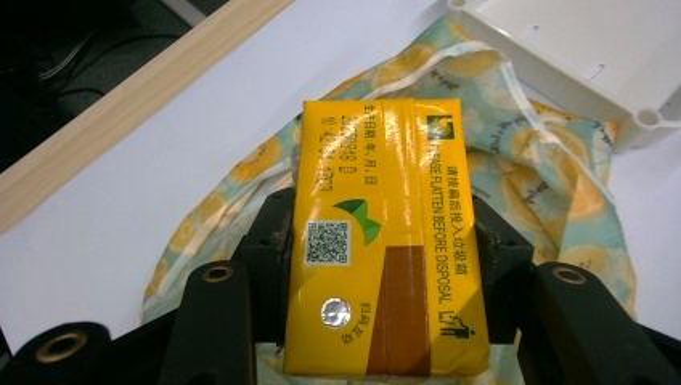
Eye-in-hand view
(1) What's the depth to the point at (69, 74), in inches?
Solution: I'd estimate 51.8in.
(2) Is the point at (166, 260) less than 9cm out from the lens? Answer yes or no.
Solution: no
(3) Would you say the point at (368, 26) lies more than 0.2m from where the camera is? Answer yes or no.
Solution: yes
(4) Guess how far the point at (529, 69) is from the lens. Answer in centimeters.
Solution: 27.2cm from the camera.
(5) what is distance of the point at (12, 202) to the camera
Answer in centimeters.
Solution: Maybe 33.7cm.
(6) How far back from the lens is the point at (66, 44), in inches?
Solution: Maybe 53.3in.
